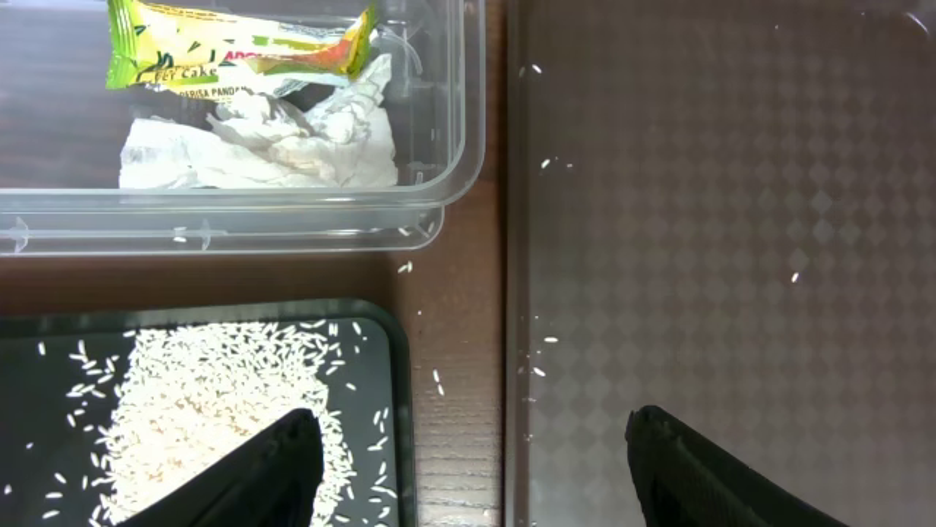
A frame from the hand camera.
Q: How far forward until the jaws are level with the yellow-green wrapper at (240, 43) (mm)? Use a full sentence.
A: Counting only the direction the gripper points, the yellow-green wrapper at (240, 43) is ahead of the jaw tips by 186 mm.
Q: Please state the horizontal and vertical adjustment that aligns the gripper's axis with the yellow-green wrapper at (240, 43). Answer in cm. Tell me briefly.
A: You'd move 11.4 cm left and 6.8 cm up.
